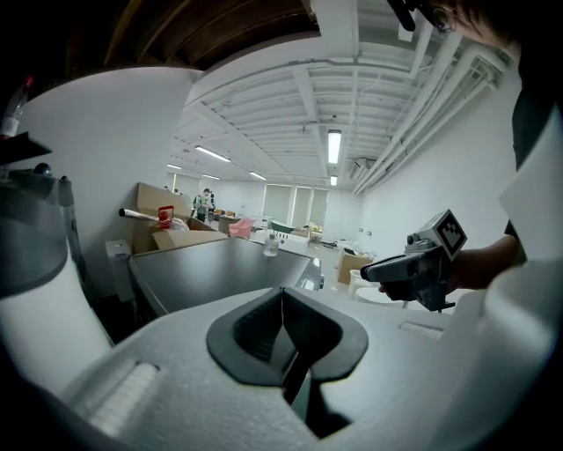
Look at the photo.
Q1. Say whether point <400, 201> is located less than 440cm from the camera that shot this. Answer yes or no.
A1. Yes.

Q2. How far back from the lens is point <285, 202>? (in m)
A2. About 5.245m from the camera.

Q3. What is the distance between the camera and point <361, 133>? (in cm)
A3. 187.4cm.

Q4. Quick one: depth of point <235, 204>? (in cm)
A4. Its depth is about 550.8cm.

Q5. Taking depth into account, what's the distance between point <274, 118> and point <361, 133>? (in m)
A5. 1.584m

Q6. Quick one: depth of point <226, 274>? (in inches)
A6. Roughly 14.5in from the viewpoint.

